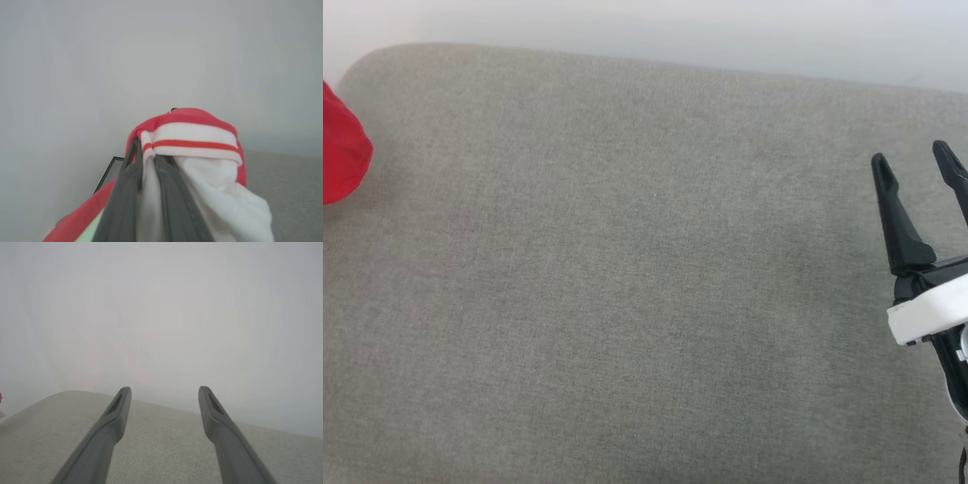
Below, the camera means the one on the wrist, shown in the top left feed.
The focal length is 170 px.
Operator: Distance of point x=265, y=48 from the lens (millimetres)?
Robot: 397 millimetres
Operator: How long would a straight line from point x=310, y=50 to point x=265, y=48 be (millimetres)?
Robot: 98 millimetres
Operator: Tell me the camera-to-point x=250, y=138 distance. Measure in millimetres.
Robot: 560 millimetres
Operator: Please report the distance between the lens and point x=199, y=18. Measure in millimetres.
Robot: 377 millimetres
